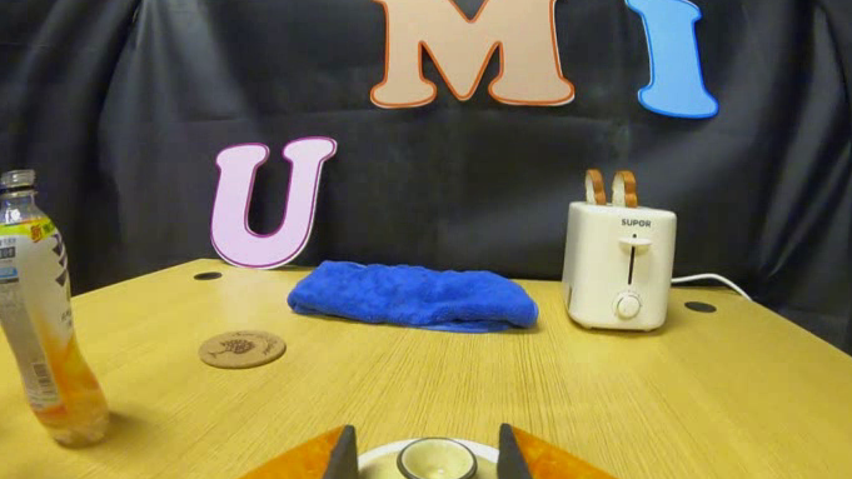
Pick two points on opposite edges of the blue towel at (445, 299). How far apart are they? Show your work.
Physical span ≈ 32.7 cm
Endpoints: (295, 288), (535, 307)
Apparent span = √((535 - 295)² + (307 - 288)²) = 241 px
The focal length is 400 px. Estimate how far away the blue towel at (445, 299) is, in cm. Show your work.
Depth = focal length × physical span / apparent span = 400 × 32.7 / 241 = 54.3 cm
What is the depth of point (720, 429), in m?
0.235
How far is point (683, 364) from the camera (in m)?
0.364
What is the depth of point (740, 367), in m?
0.337
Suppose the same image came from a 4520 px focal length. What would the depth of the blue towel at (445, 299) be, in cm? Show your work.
Depth = focal length × physical span / apparent span = 4520 × 32.7 / 241 = 613.3 cm
